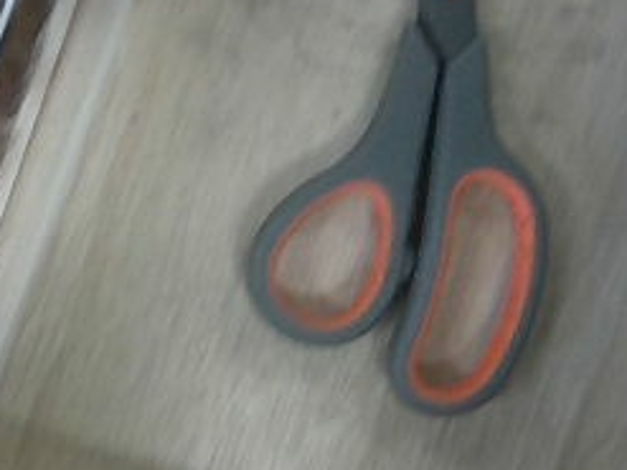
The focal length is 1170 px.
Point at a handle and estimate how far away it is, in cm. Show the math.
Location: (483, 242)
Edges: (424, 220), (543, 243)
Apparent size = √((543 - 424)² + (243 - 220)²) = 121 px
True size ≈ 3.3 cm
Depth = focal length × true size / apparent size = 1170 × 3.3 / 121 = 31.9 cm
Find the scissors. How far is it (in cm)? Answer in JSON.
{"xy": [432, 212], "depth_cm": 31.2}
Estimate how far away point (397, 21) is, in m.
0.32
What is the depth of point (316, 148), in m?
0.32
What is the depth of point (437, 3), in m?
0.32
